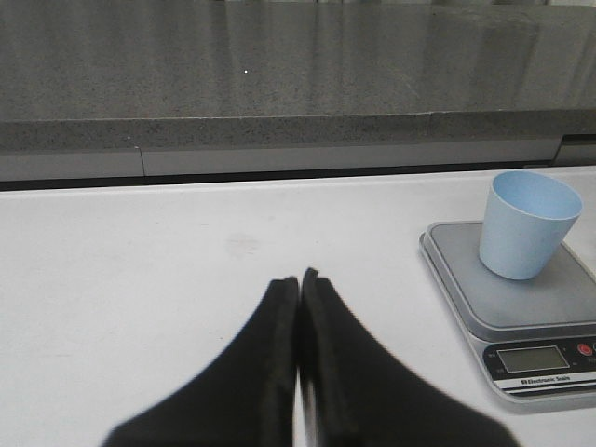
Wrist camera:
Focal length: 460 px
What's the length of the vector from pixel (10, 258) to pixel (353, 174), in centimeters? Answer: 42.7 centimeters
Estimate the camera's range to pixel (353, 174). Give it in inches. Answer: 25.7 inches
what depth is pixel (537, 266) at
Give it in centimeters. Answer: 42.1 centimeters
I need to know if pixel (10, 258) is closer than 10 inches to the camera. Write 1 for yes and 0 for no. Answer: 0
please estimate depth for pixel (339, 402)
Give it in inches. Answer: 2.5 inches
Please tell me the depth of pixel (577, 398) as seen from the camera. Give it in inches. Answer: 14.5 inches
